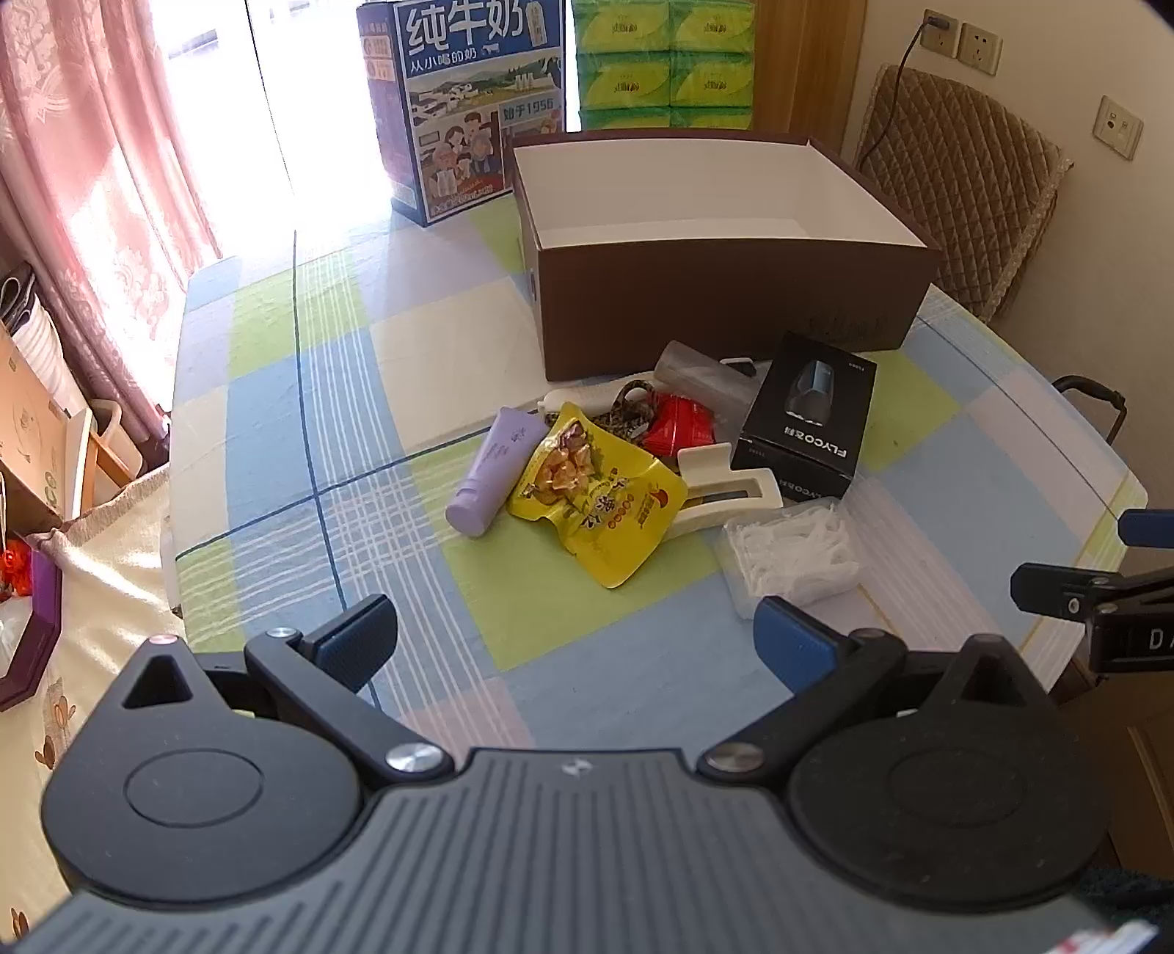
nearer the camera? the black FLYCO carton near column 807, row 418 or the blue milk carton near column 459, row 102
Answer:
the black FLYCO carton
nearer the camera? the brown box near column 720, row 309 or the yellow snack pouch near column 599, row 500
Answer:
the yellow snack pouch
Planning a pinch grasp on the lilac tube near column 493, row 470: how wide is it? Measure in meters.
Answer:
0.032 meters
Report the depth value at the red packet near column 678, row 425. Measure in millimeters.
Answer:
361 millimeters
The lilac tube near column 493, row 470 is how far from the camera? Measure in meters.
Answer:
0.351 meters
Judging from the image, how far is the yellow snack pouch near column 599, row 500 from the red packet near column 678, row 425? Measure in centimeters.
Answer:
8.3 centimeters
